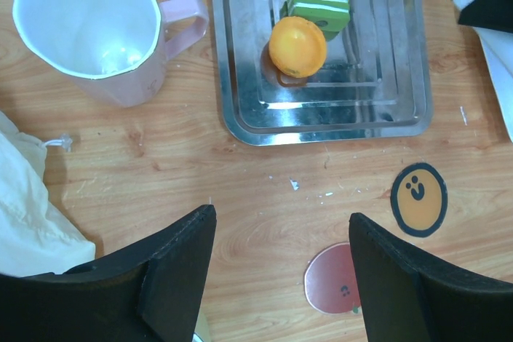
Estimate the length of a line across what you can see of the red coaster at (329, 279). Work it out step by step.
Physical span ≈ 7.3 cm
Edges: (324, 250), (335, 313)
Span in pixels = √((335 − 324)² + (313 − 250)²) = 64 px
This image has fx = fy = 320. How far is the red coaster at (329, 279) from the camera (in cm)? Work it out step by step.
Distance = focal length × physical span ÷ span in pixels = 320 × 7.3 ÷ 64 = 36.5 cm
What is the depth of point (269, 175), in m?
0.341
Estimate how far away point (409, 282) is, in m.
0.078
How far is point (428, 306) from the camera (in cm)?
6.9
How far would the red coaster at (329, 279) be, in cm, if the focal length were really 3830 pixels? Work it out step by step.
Distance = focal length × physical span ÷ span in pixels = 3830 × 7.3 ÷ 64 = 436.9 cm
